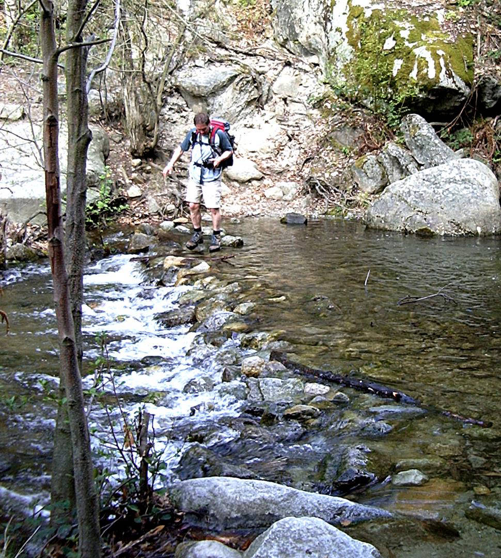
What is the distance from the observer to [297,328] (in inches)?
198

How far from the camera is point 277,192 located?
39.7ft

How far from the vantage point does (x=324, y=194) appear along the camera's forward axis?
464 inches

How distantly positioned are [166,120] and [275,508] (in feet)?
39.9

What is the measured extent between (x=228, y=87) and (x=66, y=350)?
12.9 meters

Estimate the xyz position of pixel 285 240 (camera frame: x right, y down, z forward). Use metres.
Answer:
(0.58, -0.64, 9.00)

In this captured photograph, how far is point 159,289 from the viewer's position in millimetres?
6762

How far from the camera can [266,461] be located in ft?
9.86

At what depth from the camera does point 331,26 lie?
13633mm

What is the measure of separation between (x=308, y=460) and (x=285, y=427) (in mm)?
415

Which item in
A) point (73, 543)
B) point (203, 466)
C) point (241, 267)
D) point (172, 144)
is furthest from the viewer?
point (172, 144)

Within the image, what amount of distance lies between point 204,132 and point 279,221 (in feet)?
11.3

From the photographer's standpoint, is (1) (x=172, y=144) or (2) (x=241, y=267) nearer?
(2) (x=241, y=267)

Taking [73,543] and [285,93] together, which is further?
[285,93]

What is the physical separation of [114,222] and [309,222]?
3797mm

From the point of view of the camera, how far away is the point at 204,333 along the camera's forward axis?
204 inches

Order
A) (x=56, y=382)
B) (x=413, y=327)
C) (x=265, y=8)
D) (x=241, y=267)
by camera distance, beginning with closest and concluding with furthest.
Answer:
(x=56, y=382) < (x=413, y=327) < (x=241, y=267) < (x=265, y=8)

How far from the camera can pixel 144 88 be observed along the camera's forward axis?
1186 centimetres

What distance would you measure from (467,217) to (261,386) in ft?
22.2

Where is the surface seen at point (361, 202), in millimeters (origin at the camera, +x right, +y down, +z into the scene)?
(2345, -1624, 11383)

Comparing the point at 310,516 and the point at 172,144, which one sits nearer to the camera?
the point at 310,516

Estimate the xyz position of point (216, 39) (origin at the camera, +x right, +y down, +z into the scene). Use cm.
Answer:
(-89, -625, 1400)

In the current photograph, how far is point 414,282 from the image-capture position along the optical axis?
6410 millimetres
